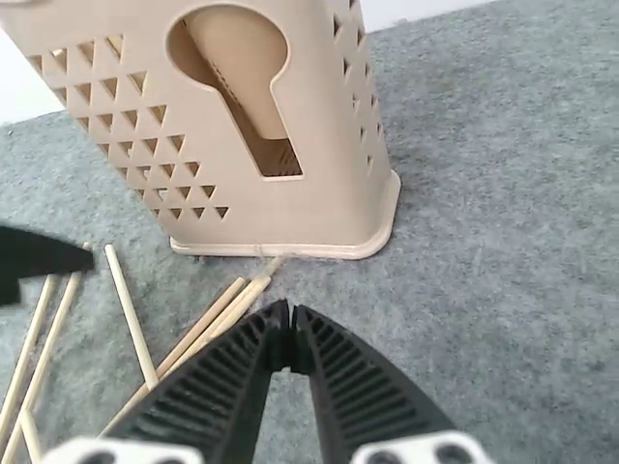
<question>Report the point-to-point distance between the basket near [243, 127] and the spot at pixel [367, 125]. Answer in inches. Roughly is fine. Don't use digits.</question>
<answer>Two inches</answer>
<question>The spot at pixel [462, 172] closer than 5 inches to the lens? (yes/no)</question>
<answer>No</answer>
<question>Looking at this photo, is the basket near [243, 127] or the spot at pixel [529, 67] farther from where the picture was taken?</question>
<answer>The spot at pixel [529, 67]</answer>
